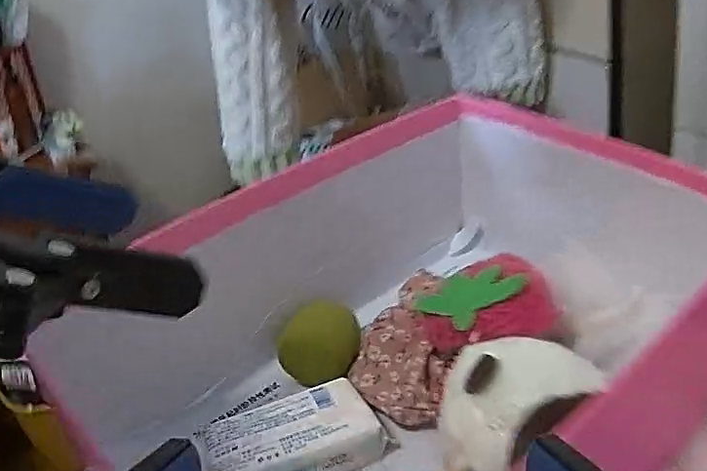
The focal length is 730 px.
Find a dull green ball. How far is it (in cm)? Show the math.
Location: (318, 339)
Opposite edges: (276, 357), (360, 327)
Apparent size = √((360 − 276)² + (357 − 327)²) = 89 px
Actual size ≈ 4.7 cm
Distance from the camera = focal length × actual size ÷ apparent size = 730 × 4.7 ÷ 89 = 38.6 cm
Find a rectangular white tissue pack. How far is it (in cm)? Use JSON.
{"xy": [292, 442], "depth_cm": 32.3}
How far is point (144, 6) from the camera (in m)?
1.409
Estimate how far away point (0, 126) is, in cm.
110.2
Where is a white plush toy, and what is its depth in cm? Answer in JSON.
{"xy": [506, 388], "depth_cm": 26.8}
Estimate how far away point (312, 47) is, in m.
1.516
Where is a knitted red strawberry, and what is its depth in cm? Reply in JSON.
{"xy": [496, 295], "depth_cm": 31.8}
